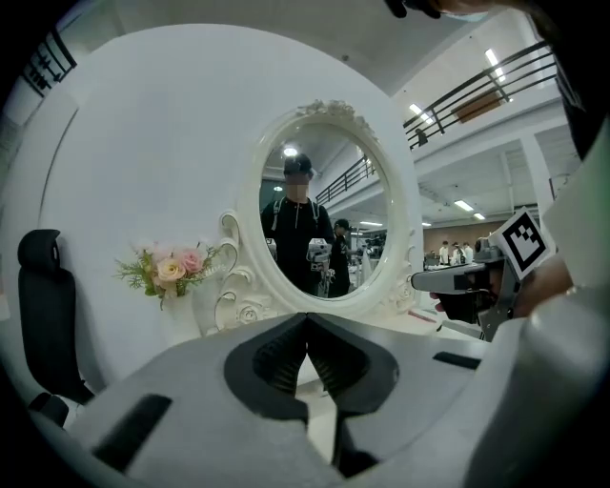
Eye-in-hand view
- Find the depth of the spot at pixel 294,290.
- 330 mm
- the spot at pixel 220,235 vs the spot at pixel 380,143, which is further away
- the spot at pixel 380,143
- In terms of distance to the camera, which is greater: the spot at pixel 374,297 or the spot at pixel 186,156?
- the spot at pixel 374,297
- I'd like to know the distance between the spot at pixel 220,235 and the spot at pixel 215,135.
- 283 mm
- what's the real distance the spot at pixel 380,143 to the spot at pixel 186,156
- 626 mm
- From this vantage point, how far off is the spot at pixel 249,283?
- 307 mm
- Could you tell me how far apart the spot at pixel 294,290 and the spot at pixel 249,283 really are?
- 104 mm
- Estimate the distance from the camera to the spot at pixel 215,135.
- 302 mm
